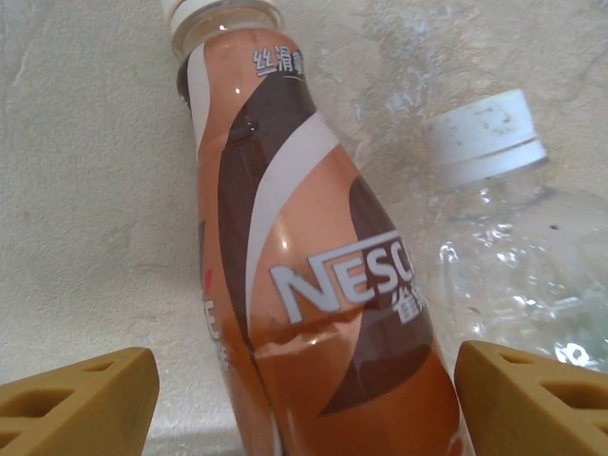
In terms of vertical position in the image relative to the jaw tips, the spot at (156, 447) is further down.
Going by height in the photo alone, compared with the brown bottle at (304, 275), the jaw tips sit lower.
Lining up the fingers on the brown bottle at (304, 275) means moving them 0 mm to the right and 29 mm up.
